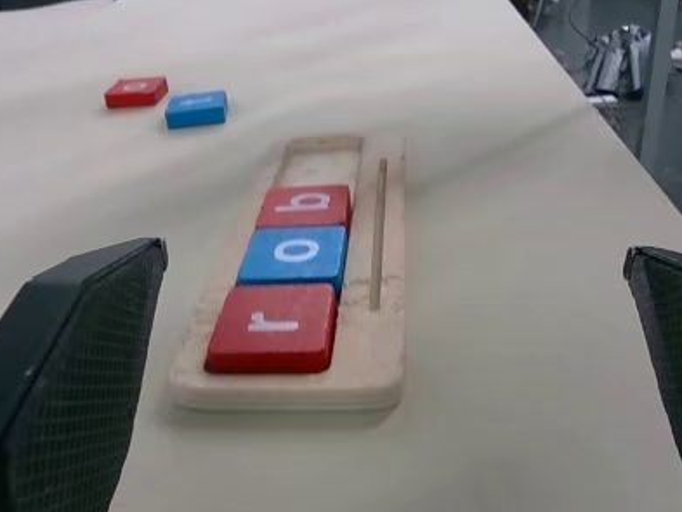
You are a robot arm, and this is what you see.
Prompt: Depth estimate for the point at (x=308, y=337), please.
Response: approx. 6.8 in

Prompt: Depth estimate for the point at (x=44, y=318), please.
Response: approx. 2.8 in

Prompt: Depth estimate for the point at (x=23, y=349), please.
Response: approx. 2.6 in

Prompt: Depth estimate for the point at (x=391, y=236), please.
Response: approx. 8.7 in

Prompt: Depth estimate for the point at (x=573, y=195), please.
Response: approx. 9.9 in

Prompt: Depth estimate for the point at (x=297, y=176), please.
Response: approx. 11.2 in

